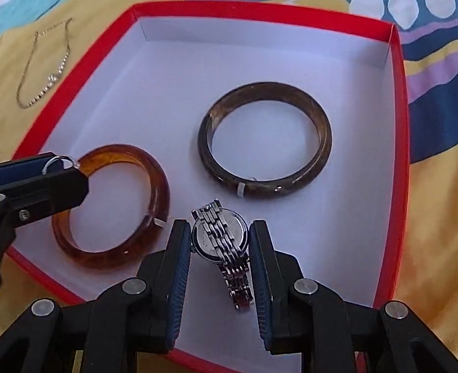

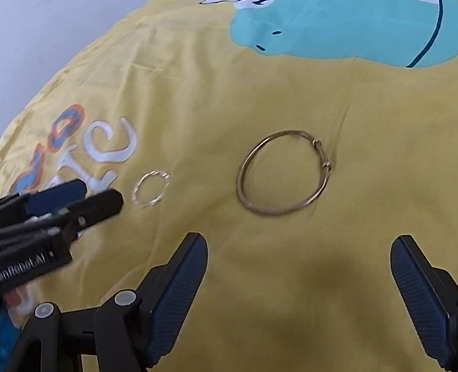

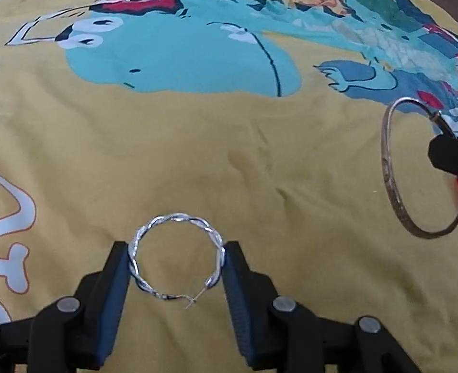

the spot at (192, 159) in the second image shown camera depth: 25.2 cm
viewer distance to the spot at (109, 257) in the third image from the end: 14.3 cm
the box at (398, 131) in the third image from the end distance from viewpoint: 13.1 cm
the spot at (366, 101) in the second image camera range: 20.7 cm
